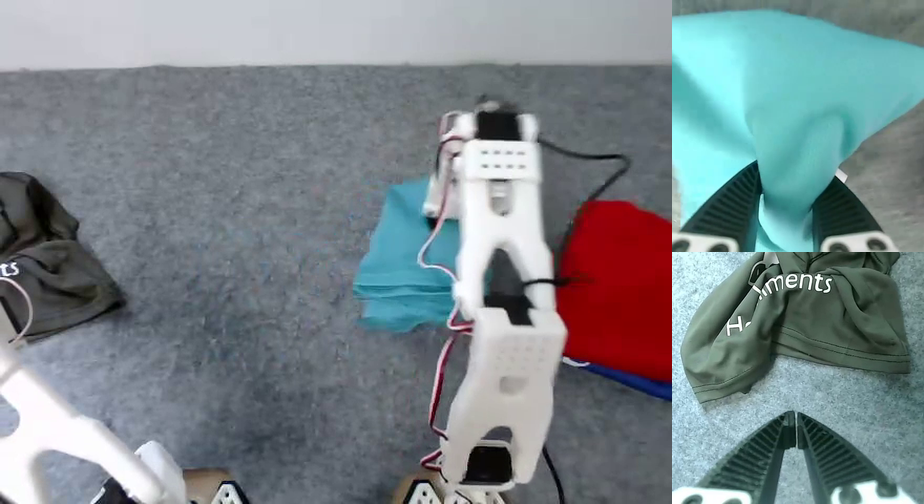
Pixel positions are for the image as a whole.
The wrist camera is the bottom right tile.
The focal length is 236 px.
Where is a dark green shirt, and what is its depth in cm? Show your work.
Position in the image: (799, 321)
Opposite edges: (685, 334), (900, 302)
Size in the image = sqrt((900 - 685)**2 + (334 - 302)**2) = 217 px
Real size ~ 22.3 cm
Depth = focal length * real size / size in the image = 236 * 22.3 / 217 = 24.3 cm
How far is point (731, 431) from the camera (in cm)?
26.2
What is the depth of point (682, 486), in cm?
26.6
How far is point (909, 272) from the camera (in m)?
0.244
